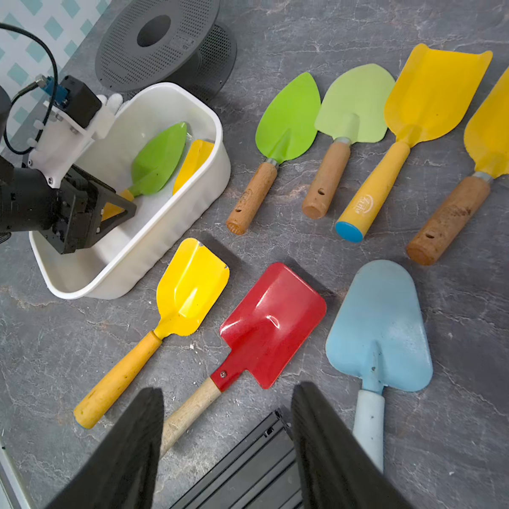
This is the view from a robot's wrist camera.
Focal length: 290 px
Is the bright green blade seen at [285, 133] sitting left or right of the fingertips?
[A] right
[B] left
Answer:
[A] right
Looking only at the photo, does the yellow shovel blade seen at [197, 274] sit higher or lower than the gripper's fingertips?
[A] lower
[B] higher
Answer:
[B] higher
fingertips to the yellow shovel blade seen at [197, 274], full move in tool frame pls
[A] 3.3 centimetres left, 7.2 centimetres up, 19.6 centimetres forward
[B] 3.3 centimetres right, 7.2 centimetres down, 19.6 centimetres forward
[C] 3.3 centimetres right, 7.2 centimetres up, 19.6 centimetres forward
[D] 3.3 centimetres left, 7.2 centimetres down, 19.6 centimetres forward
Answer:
[D] 3.3 centimetres left, 7.2 centimetres down, 19.6 centimetres forward
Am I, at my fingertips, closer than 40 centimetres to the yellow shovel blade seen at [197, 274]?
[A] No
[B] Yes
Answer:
[B] Yes
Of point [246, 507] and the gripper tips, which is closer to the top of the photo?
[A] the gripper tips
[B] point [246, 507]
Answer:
[A] the gripper tips
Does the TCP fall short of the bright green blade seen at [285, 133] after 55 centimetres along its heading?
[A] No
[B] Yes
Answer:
[A] No
